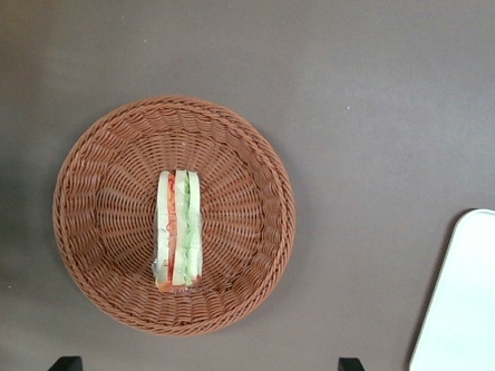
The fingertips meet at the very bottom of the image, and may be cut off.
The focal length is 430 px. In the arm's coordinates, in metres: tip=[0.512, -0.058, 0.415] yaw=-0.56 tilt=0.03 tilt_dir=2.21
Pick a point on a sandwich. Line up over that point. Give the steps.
Sandwich: at (180, 255)
Spot straight below the gripper: (243, 217)
Gap right in the picture ~ -0.067 m
Gap up in the picture ~ -0.028 m
Picture right, in the arm's axes = (cos(yaw), sin(yaw)) = (cos(-0.56), sin(-0.56)) = (0.847, -0.531)
Picture up, in the arm's axes = (-sin(yaw), cos(yaw)) = (0.531, 0.847)
Move = gap right * picture right + gap up * picture up = -0.067 * (0.847, -0.531) + (-0.028) * (0.531, 0.847) = (-0.072, 0.012) m
New position = tip + move = (0.512, -0.058) + (-0.072, 0.012) = (0.440, -0.046) m
Distance to move = sqrt((-0.072)**2 + 0.012**2) = 0.073 m
Already lined up (within 0.02 m)? 0.073 >= 0.02, so no
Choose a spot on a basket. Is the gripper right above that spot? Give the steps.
Basket: at (105, 192)
Spot straight below the gripper: (243, 217)
Gap right in the picture ~ -0.179 m
Gap up in the picture ~ 0.034 m
Picture right, in the arm's axes = (cos(yaw), sin(yaw)) = (cos(-0.56), sin(-0.56)) = (0.847, -0.531)
Picture up, in the arm's axes = (-sin(yaw), cos(yaw)) = (0.531, 0.847)
Move = gap right * picture right + gap up * picture up = -0.179 * (0.847, -0.531) + 0.034 * (0.531, 0.847) = (-0.134, 0.124) m
New position = tip + move = (0.512, -0.058) + (-0.134, 0.124) = (0.378, 0.066) m
Distance to move = sqrt((-0.134)**2 + 0.124**2) = 0.183 m
Lined up (within 0.02 m)? 0.183 >= 0.02, so no
